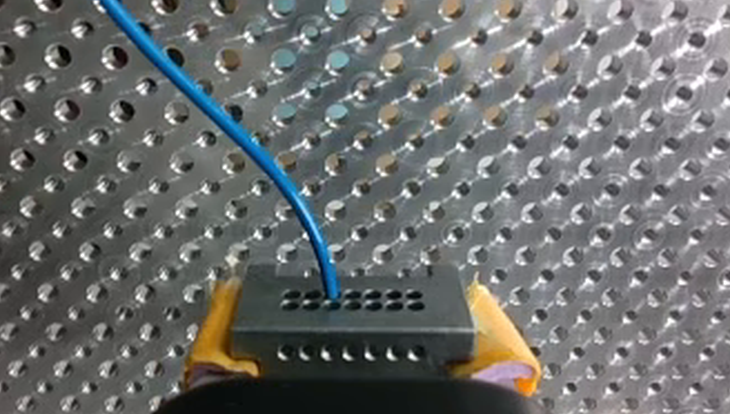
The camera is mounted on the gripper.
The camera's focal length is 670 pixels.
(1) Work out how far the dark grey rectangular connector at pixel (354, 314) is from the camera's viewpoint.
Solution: 12.2 centimetres
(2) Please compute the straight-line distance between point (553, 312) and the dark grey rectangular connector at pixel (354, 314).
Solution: 19.9 centimetres
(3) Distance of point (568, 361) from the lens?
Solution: 31.2 centimetres
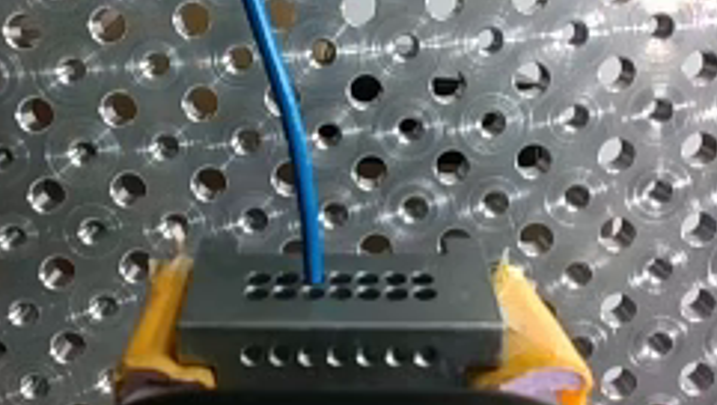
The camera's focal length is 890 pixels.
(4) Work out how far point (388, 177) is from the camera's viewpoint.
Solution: 22.1 centimetres
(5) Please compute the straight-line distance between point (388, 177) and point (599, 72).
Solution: 5.7 centimetres
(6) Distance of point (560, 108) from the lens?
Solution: 21.8 centimetres
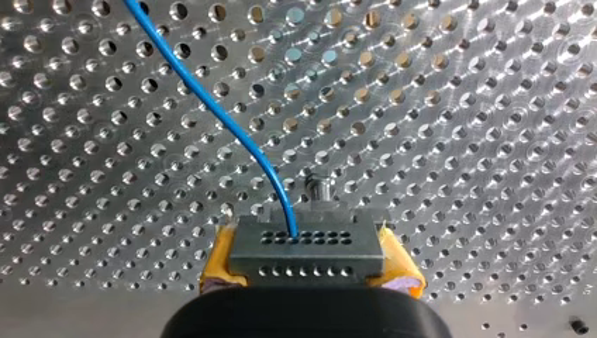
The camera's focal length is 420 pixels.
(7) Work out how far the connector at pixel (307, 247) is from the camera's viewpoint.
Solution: 12.1 centimetres
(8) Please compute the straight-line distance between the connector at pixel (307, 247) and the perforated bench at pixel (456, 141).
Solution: 17.0 centimetres
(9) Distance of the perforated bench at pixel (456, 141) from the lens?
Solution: 25.7 centimetres
